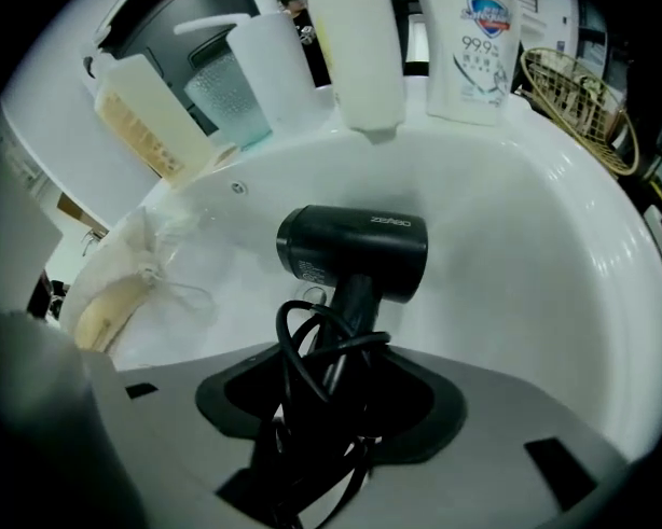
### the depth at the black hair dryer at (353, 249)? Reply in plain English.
The camera is 10.7 centimetres from the black hair dryer at (353, 249).

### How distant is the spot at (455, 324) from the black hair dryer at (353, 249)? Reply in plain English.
About 15.4 centimetres.

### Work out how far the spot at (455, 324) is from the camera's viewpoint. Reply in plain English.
Looks like 15.1 centimetres.

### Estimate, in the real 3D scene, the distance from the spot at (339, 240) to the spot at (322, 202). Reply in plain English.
That's roughly 7.5 centimetres.

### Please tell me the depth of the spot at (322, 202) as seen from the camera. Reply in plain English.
Roughly 16.4 centimetres from the viewpoint.

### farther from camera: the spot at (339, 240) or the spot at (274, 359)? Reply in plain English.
That's the spot at (339, 240).

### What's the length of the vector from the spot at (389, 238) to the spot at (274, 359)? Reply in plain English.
10.3 centimetres or so.

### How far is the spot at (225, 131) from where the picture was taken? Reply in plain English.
It's about 13.5 centimetres away.

